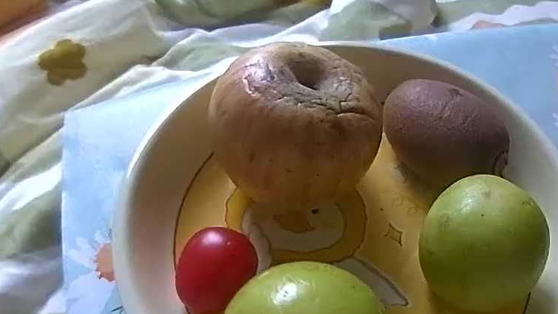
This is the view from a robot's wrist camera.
the wrinkled brown apple compared to the cream bowl, nearer ... The wrinkled brown apple.
nearer to lens (the kiwi / the red cherry tomato) ... The red cherry tomato.
width across the wrinkled brown apple ... 3 inches.
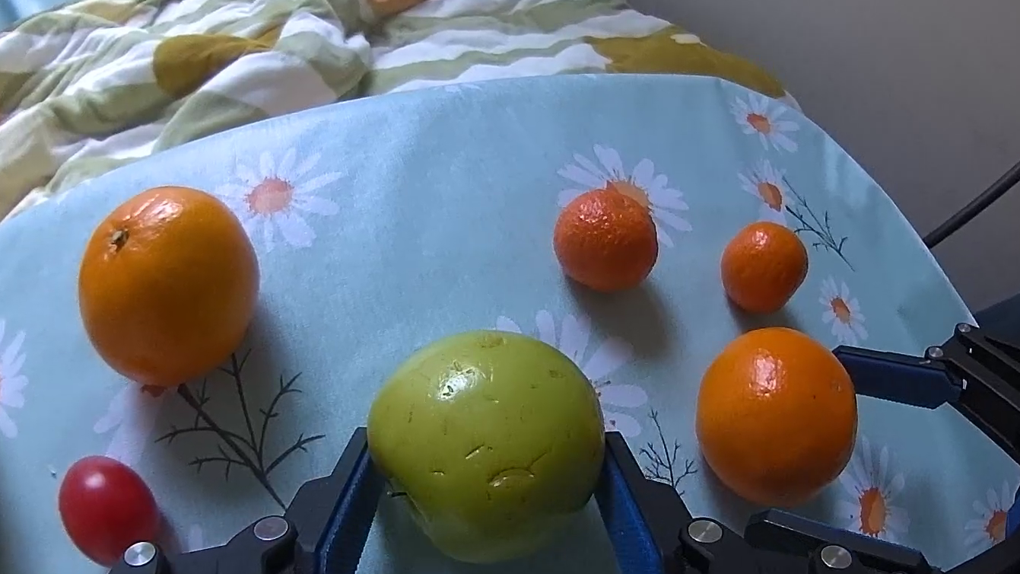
the cherry tomato compared to the bench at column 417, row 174, nearer ... The cherry tomato.
width across the green apple ... 2 inches.
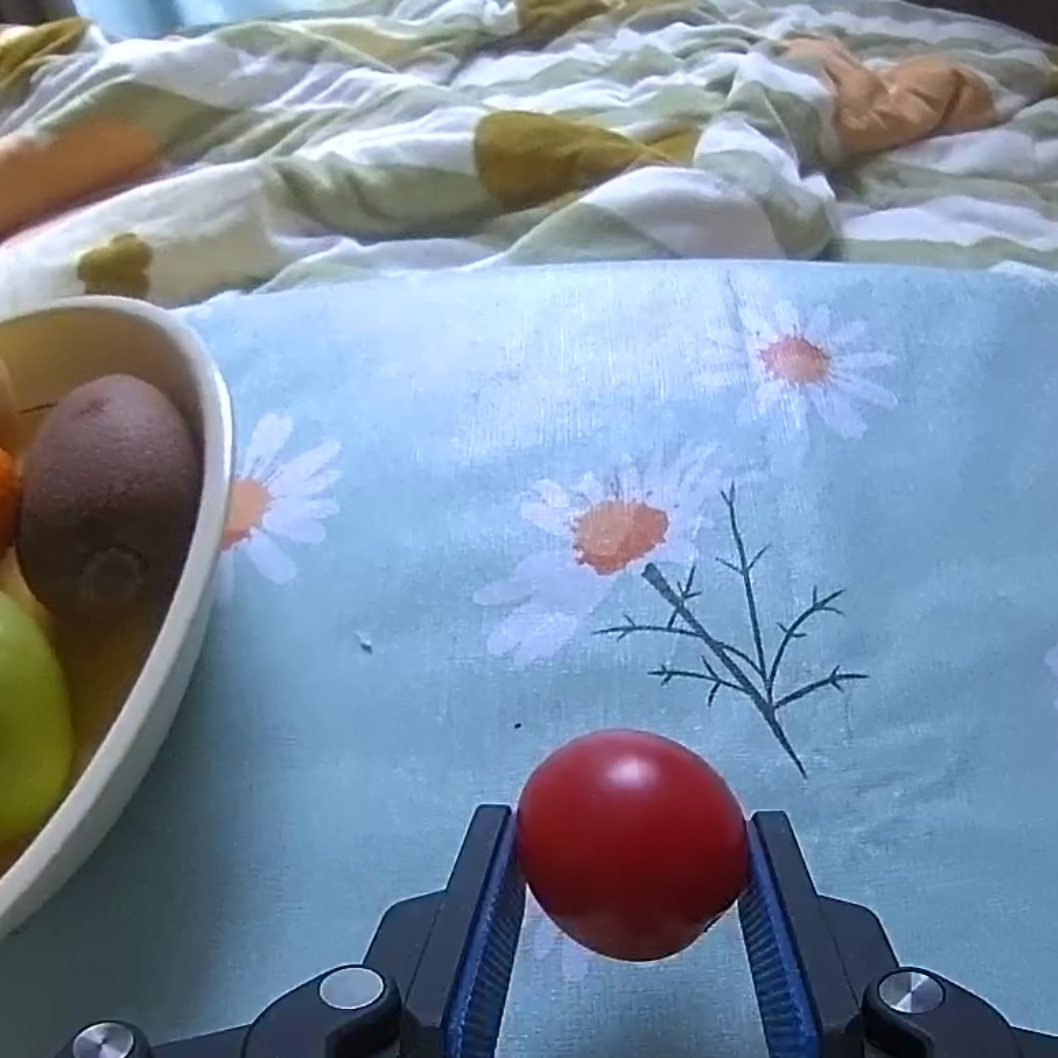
width across the small red tomato ... 1 inch.
